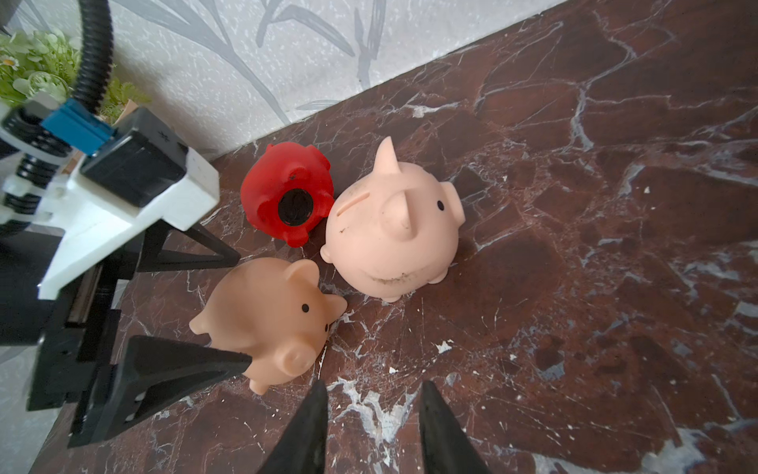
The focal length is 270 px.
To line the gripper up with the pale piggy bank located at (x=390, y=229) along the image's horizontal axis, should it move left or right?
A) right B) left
A
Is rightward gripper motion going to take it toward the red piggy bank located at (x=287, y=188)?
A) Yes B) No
B
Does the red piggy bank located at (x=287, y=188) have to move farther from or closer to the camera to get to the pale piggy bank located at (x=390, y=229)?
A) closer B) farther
A
